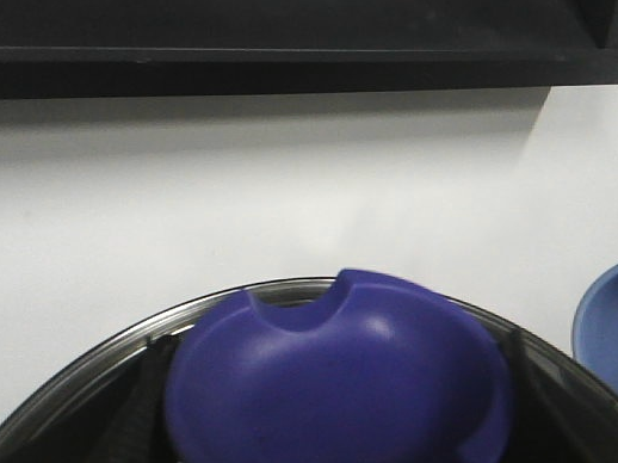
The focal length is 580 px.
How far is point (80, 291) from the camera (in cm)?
36.5
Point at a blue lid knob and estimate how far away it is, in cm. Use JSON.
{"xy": [354, 406], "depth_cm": 8.9}
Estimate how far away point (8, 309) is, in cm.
35.0
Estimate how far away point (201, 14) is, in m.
0.298
